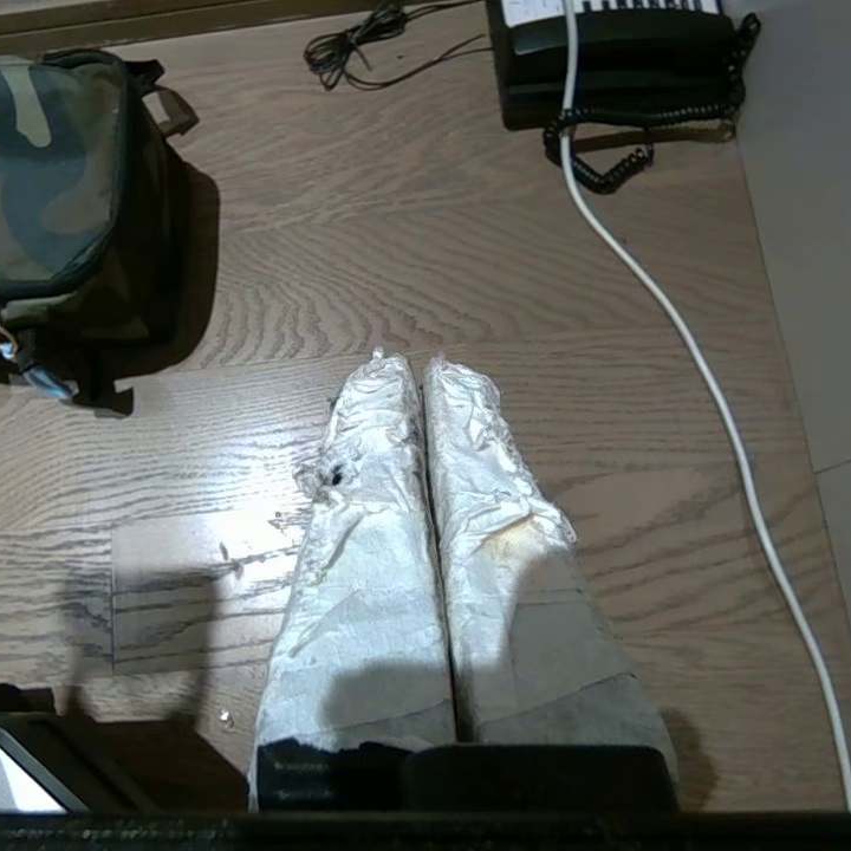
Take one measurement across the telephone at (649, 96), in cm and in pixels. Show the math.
Physical span ≈ 21.4 cm
Edges: (500, 96), (744, 96)
Apparent span = 744 − 500 = 244 px
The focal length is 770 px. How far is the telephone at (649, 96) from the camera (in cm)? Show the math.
Depth = focal length × physical span ÷ apparent span = 770 × 21.4 ÷ 244 = 67.5 cm
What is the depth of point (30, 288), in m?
0.551
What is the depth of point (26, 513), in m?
0.679
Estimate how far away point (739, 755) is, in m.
0.592
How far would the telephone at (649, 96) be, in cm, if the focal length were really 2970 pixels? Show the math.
Depth = focal length × physical span ÷ apparent span = 2970 × 21.4 ÷ 244 = 260.5 cm
